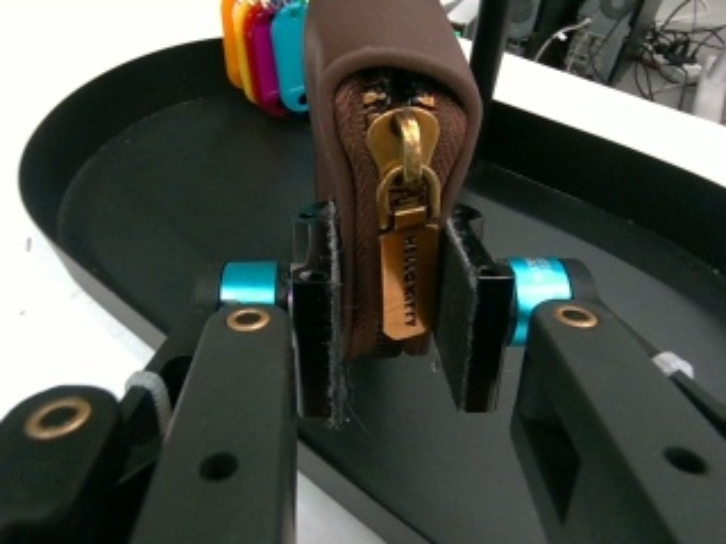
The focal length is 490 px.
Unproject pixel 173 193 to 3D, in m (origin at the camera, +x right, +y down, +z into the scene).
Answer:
(-0.081, -0.034, 0.208)

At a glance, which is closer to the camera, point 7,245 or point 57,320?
point 57,320

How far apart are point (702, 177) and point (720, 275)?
0.04 metres

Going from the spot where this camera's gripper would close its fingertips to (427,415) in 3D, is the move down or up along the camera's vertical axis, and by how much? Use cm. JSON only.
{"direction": "down", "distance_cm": 3.6}

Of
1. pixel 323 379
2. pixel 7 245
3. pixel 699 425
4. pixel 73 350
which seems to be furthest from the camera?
pixel 7 245

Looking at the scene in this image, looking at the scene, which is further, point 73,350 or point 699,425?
point 73,350

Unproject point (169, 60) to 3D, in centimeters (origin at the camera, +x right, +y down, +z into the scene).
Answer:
(-9.3, -10.2, 23.1)

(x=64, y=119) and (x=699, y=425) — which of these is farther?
(x=64, y=119)

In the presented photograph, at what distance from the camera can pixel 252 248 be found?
0.19 meters

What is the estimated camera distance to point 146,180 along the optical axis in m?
0.21

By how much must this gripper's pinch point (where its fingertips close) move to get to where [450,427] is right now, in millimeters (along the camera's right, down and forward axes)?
(21, 39, 31)

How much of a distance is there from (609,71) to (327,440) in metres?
1.53

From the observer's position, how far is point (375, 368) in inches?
6.13

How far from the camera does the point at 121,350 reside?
0.16m

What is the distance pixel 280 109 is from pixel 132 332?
126mm

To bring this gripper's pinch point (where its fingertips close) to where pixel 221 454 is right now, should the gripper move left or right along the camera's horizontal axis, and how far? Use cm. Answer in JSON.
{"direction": "left", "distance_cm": 1.9}

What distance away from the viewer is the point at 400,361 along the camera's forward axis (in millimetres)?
158

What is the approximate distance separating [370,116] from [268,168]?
0.14 m

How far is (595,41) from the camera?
1343 mm

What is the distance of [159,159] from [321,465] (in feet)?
0.54

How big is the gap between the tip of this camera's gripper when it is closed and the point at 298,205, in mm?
102

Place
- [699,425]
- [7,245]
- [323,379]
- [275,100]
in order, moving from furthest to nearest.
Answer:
[275,100] → [7,245] → [323,379] → [699,425]

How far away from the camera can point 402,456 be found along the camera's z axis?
0.14 meters

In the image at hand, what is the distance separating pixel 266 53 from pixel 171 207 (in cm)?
7.8

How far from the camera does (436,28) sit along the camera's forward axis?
0.09 meters

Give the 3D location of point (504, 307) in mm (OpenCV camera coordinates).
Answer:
(24, 6, 84)

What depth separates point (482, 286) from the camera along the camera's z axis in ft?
0.27
